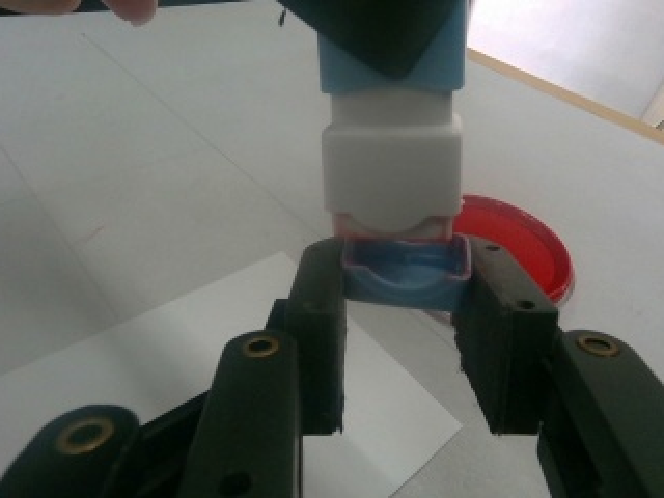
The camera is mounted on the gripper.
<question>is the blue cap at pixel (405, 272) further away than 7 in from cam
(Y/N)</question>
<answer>N.</answer>
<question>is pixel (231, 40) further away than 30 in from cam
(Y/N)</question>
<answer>N.</answer>
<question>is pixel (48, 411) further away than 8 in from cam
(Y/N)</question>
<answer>N.</answer>
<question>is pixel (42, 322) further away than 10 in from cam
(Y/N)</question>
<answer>N.</answer>
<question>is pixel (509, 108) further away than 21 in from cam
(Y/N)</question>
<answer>N.</answer>
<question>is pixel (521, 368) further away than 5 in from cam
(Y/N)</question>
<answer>N.</answer>
